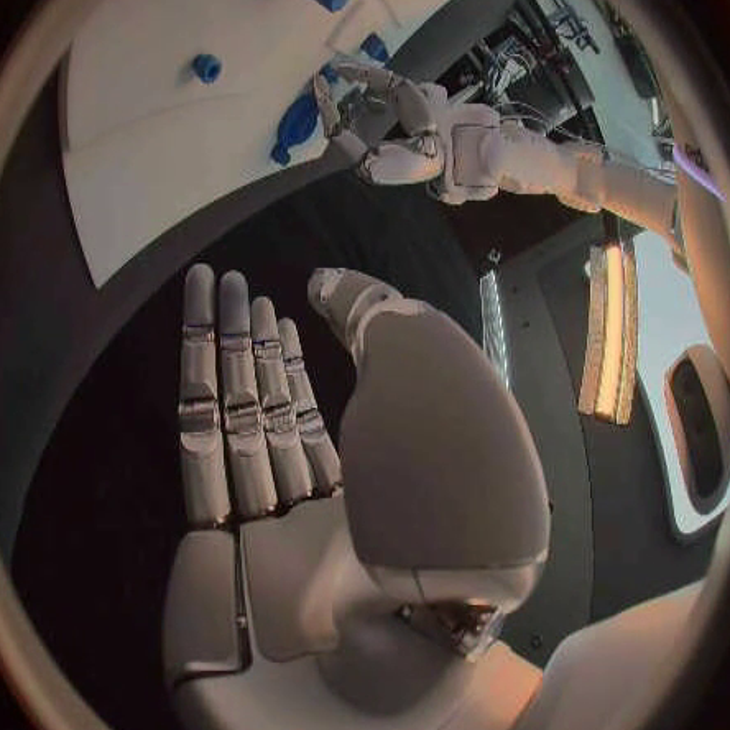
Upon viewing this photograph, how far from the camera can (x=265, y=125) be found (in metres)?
0.16

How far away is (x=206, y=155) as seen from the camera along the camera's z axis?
5.02 inches

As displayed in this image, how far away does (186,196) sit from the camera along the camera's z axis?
0.463 feet

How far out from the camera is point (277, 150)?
208 mm

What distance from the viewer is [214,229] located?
24.7 centimetres

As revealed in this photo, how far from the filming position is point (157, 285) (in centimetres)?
19.3

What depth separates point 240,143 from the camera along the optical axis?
0.508ft

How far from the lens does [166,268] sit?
19.6 cm

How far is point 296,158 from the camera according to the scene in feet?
0.93
